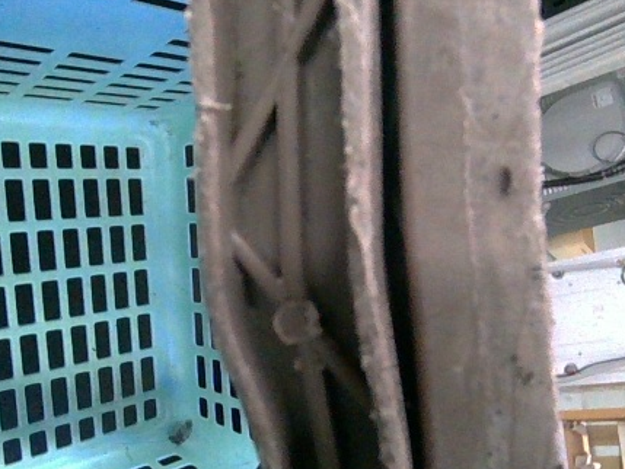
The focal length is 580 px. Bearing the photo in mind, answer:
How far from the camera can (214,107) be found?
84 millimetres

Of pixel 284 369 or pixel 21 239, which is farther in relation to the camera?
pixel 21 239

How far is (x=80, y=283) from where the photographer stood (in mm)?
320

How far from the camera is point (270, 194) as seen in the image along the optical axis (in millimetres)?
85

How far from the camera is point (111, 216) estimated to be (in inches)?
12.96

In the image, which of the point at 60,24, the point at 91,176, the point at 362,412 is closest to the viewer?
the point at 362,412

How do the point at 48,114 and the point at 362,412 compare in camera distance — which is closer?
the point at 362,412

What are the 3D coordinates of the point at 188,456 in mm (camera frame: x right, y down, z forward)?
(-73, 130, 332)

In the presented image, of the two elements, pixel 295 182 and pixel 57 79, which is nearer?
pixel 295 182

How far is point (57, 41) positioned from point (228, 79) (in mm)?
173

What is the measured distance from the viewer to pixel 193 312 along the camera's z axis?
0.349 metres

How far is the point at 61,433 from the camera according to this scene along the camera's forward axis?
0.315 metres

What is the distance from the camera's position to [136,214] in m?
0.337

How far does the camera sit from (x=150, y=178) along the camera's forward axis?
33.9 centimetres

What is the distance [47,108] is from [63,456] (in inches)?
7.41

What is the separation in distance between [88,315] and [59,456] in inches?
3.16

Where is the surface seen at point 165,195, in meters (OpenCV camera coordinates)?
(-0.086, -0.022, 0.342)

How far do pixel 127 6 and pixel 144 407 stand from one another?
0.230m

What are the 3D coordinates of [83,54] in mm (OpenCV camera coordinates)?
(-92, -72, 239)

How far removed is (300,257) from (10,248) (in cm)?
26.4

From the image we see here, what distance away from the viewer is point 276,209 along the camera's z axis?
0.280 ft

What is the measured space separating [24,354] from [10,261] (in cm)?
5.0

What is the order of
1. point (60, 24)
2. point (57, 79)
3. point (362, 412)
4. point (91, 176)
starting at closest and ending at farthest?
point (362, 412) < point (60, 24) < point (57, 79) < point (91, 176)
